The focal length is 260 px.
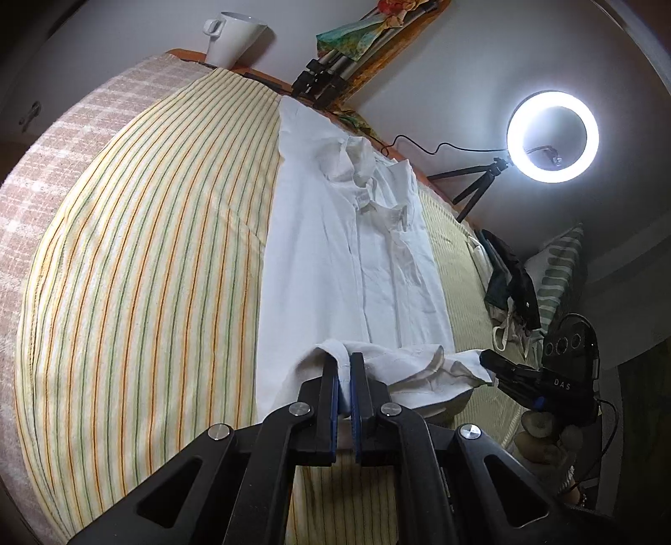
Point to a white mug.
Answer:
[235, 35]

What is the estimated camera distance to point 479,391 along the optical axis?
0.313 metres

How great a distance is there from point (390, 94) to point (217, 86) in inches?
12.66

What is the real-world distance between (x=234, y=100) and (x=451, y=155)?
0.486 meters

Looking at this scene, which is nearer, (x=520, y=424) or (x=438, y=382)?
(x=438, y=382)

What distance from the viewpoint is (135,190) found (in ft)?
0.437

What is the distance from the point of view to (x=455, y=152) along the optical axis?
0.496 m

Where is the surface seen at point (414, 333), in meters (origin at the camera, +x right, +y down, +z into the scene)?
(0.078, 0.047, 0.255)

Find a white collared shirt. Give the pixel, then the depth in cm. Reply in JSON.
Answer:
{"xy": [335, 251], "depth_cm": 22.7}

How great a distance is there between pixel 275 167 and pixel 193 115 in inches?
4.52

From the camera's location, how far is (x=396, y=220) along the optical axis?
297mm

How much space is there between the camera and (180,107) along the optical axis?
0.184 meters

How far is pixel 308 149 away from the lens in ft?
0.883

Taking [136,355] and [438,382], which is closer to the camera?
[136,355]

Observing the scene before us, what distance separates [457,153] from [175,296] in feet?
2.027

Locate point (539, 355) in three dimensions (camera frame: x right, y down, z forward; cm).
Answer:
(70.2, 23.7, 67.0)

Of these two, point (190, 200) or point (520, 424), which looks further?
point (520, 424)

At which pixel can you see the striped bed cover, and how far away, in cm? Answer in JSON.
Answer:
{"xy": [146, 273], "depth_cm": 12.4}

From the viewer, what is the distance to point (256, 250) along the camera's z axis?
18.2 cm

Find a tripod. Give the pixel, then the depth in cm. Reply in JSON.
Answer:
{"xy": [479, 184], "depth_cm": 53.5}

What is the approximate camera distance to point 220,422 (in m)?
0.120
